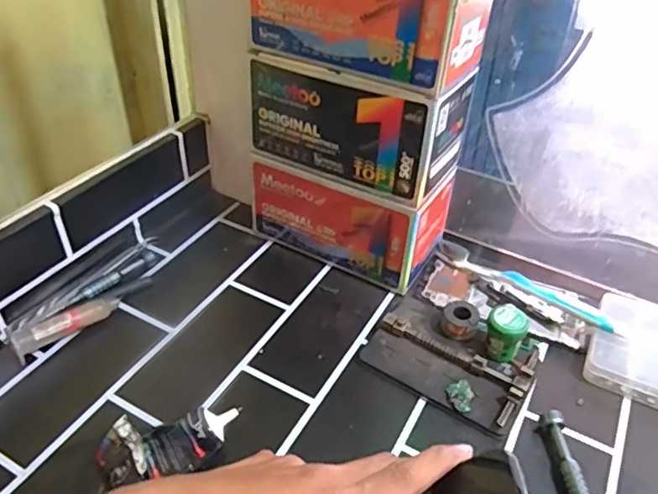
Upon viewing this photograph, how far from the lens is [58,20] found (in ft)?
2.818

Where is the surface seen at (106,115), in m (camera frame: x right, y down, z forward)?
(-0.387, -0.228, 0.974)

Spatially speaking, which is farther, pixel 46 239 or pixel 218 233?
pixel 218 233

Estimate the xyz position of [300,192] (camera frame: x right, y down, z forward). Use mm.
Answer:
(-27, -51, 533)

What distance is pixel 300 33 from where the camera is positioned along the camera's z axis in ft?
1.467

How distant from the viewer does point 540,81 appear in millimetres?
469

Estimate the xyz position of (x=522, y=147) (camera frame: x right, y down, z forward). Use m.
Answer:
(0.173, -0.089, 0.502)

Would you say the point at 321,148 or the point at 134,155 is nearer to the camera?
the point at 321,148

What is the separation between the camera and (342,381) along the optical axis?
0.452 metres

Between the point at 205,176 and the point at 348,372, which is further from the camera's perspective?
the point at 205,176

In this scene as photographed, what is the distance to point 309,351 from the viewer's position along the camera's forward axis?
474 mm

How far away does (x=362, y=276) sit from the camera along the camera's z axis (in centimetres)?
53.8

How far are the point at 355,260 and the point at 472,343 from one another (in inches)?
5.22

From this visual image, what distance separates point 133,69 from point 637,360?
907 millimetres

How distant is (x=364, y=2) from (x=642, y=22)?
0.208 meters

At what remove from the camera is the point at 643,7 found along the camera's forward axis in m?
0.414

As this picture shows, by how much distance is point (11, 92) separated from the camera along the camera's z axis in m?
0.787

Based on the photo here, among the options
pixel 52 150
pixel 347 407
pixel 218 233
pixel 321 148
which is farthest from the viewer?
pixel 52 150

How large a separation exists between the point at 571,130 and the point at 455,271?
0.168 m

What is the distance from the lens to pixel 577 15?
43.4 centimetres

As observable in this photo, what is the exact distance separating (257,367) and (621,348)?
1.018 feet

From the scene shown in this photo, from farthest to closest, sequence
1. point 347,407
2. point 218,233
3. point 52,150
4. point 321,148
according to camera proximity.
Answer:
point 52,150 > point 218,233 > point 321,148 > point 347,407

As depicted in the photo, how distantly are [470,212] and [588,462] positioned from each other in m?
0.312
